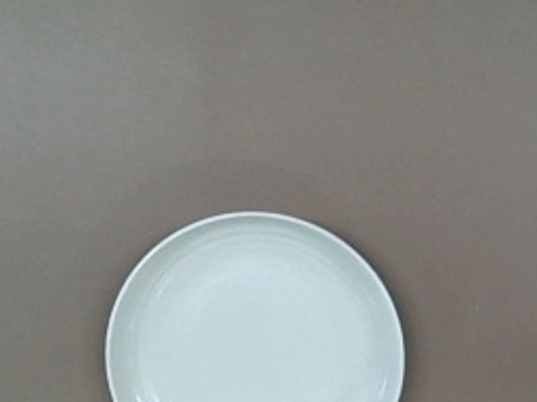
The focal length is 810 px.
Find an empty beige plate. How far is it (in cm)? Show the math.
Location: (259, 356)
Edges: (105, 358), (405, 358)
Size in pixels = 405 - 105 = 300 px
Physical size: about 20.0 cm
Depth = focal length * physical size / size in pixels = 810 * 20.0 / 300 = 54.0 cm
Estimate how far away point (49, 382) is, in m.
0.570
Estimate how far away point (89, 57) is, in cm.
53.0
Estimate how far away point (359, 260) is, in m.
0.528
